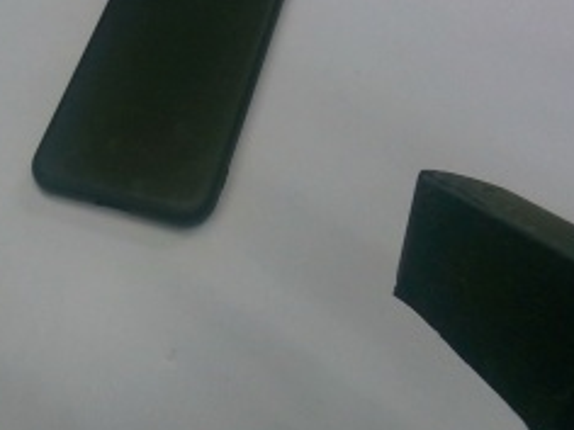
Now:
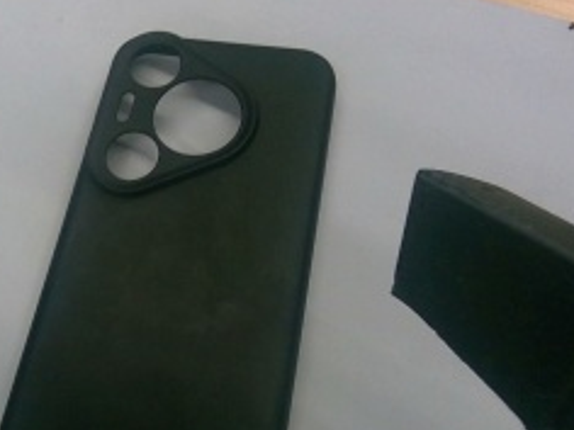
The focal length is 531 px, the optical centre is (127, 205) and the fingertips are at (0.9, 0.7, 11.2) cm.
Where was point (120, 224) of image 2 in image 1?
[140, 11]
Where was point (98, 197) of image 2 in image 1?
out of view
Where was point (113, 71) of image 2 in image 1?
out of view
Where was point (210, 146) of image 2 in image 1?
out of view
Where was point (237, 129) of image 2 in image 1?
out of view
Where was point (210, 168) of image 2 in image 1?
out of view
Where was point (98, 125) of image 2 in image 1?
out of view
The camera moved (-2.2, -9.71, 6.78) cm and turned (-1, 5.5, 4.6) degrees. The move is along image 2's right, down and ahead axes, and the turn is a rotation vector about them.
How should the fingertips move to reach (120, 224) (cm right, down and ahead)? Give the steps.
In image 1: (140, 11)
Lens distortion: small
Without the rotation = (140, 11) rotated by (1, -5.5, -4.6) degrees = (73, 1)
Parallax in y = 1 - 224 = -223 px
Pixels from centre = 1 - 205 = -204 px
Depth = (focal length * move down - pixels from centre * move ahead) / parallax = (531 * (-9.71) - (-204) * 6.78) / (-223) = (-5156.01 - (-1383.12)) / (-223) = -3772.89 / (-223) = 16.9 cm
Right of the camera = (x - centre x) * depth / focal length = (120 - 127) * 16.9 / 531 = -0.2 cm
Down from the camera = (y - centre y) * depth / focal length = (224 - 205) * 16.9 / 531 = 0.6 cm
Offset = (right, down, depth) - fingertips = (-0.2, 0.6, 16.9) - (0.9, 0.7, 11.2) = (-1.1, -0.1, 5.7) cm
Between the fingers? no
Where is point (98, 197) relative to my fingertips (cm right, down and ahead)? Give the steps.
In image 1: out of view, so can't triangulate
Estimated depth: about 17.2 cm
Right of the camera = (x - centre x) * depth / focal length = (98 - 127) * 17.2 / 531 = -0.9 cm
Down from the camera = (y - centre y) * depth / focal length = (197 - 205) * 17.2 / 531 = -0.3 cm
Offset = (right, down, depth) - fingertips = (-0.9, -0.3, 17.2) - (0.9, 0.7, 11.2) = (-1.8, -1.0, 6.0) cm
Between the fingers? no
